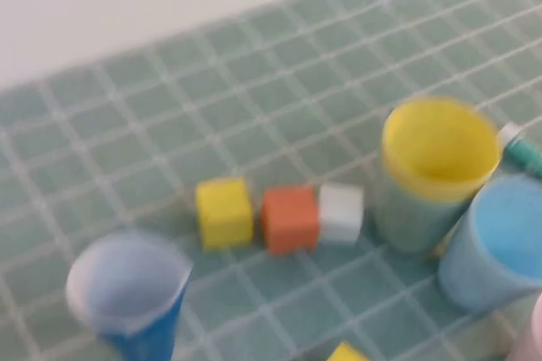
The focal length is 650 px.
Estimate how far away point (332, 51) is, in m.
0.625
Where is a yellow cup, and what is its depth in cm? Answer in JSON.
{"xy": [440, 146], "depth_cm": 47.2}
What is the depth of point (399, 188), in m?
0.431
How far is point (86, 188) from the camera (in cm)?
50.6
